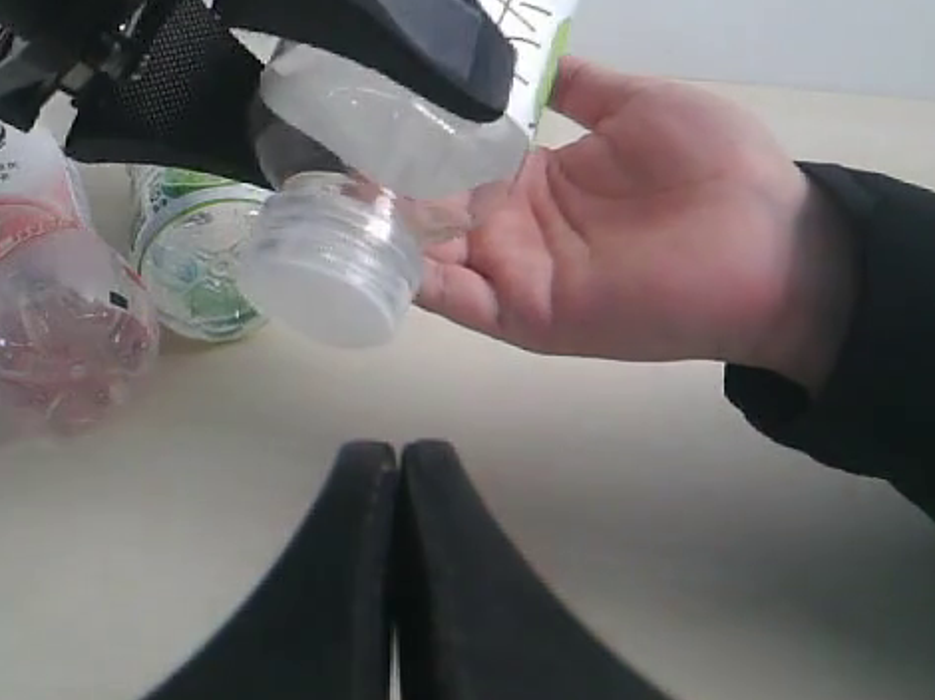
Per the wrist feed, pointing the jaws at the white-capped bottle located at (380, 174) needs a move up.
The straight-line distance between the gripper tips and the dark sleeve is 0.185 m.
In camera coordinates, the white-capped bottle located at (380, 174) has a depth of 0.209 m.
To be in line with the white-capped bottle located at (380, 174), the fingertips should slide 0.003 m to the left.
